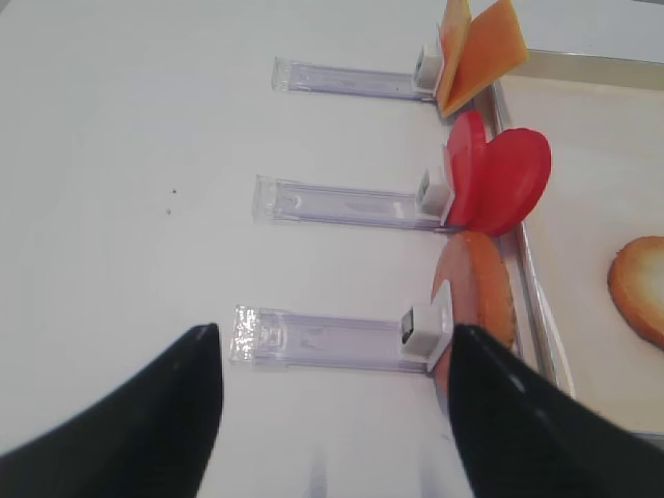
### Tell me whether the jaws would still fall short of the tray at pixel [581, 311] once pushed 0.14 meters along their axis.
yes

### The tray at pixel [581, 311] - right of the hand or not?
yes

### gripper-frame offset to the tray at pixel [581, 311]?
0.178 meters to the right, then 0.120 meters down, then 0.213 meters forward

